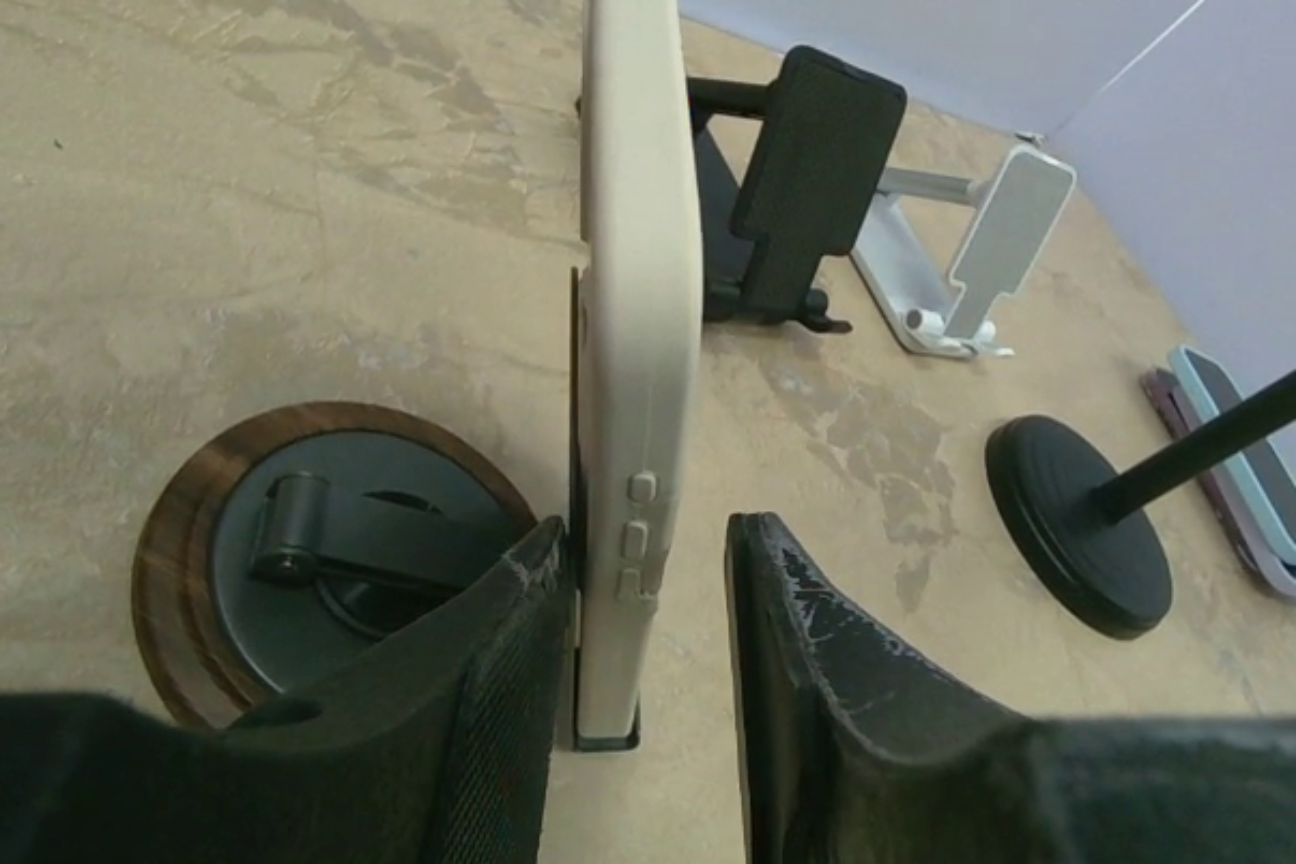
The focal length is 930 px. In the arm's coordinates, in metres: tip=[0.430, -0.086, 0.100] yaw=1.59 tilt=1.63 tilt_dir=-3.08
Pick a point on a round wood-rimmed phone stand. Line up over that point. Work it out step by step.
Round wood-rimmed phone stand: at (216, 622)
Going straight down, the gripper lands at: (440, 741)
Gap right in the picture ≈ -0.052 m
Gap up in the picture ≈ 0.007 m
Picture right, in the arm's axes = (cos(yaw), sin(yaw)) = (cos(1.59), sin(1.59)) = (-0.019, 1.000)
Picture up, in the arm's axes = (-sin(yaw), cos(yaw)) = (-1.000, -0.019)
Move = gap right × picture right + gap up × picture up = -0.052 × (-0.019, 1.000) + 0.007 × (-1.000, -0.019) = (-0.006, -0.052) m
Target = tip + move = (0.430, -0.086) + (-0.006, -0.052) = (0.424, -0.138) m
Length of the move = √((-0.006)² + (-0.052)²) = 0.052 m
Lined up already (within 0.02 m)? 0.052 ≥ 0.02, so no
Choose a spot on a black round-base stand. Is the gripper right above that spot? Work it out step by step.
Black round-base stand: at (1097, 557)
Going straight down, the gripper lands at: (440, 741)
Gap right in the picture ≈ 0.267 m
Gap up in the picture ≈ 0.149 m
Picture right, in the arm's axes = (cos(yaw), sin(yaw)) = (cos(1.59), sin(1.59)) = (-0.019, 1.000)
Picture up, in the arm's axes = (-sin(yaw), cos(yaw)) = (-1.000, -0.019)
Move = gap right × picture right + gap up × picture up = 0.267 × (-0.019, 1.000) + 0.149 × (-1.000, -0.019) = (-0.154, 0.264) m
Target = tip + move = (0.430, -0.086) + (-0.154, 0.264) = (0.276, 0.178) m
Length of the move = √((-0.154)² + 0.264²) = 0.306 m
Lined up (within 0.02 m)? 0.306 ≥ 0.02, so no
